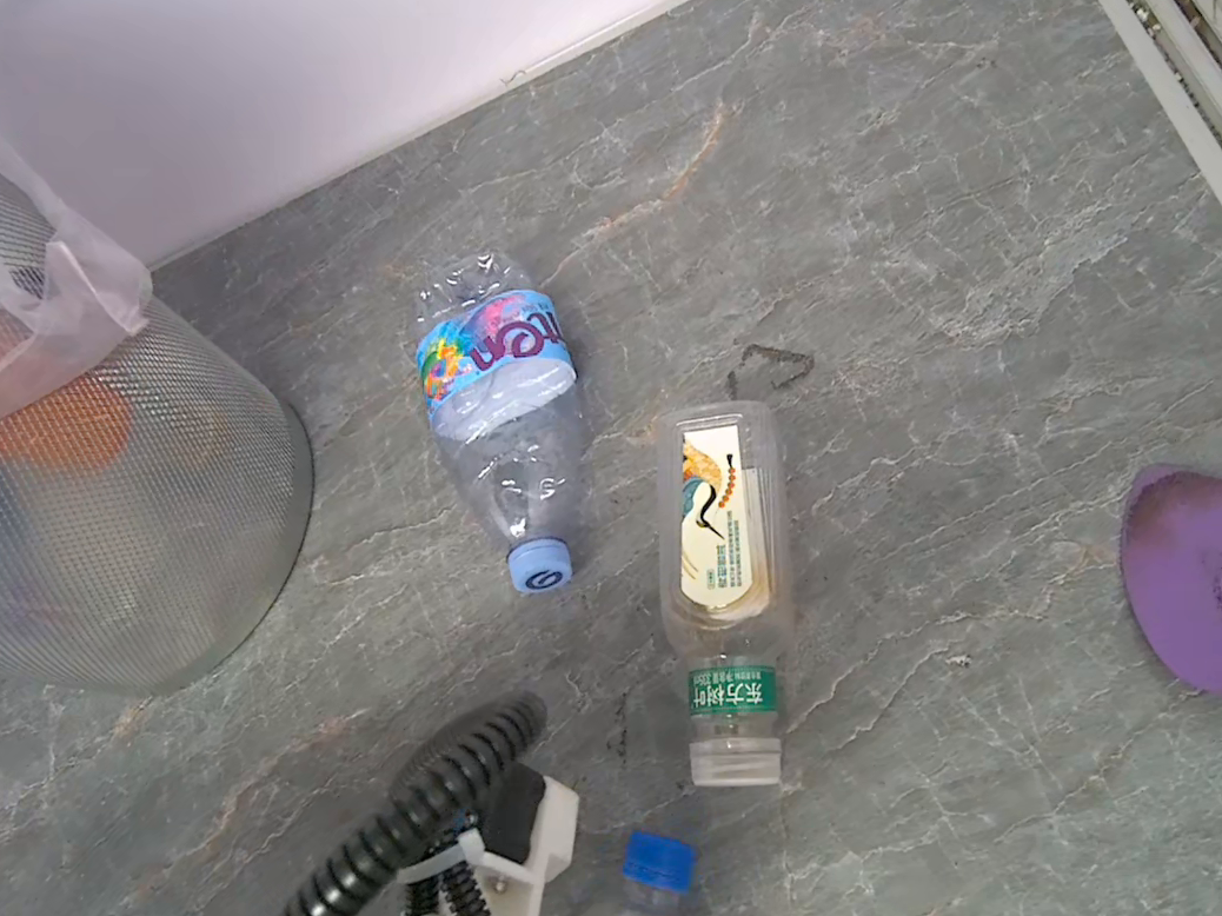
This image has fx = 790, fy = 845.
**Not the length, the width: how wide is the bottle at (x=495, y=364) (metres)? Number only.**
0.081

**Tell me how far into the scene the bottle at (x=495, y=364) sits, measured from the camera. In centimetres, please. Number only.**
43.6

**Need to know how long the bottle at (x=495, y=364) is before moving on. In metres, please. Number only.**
0.195

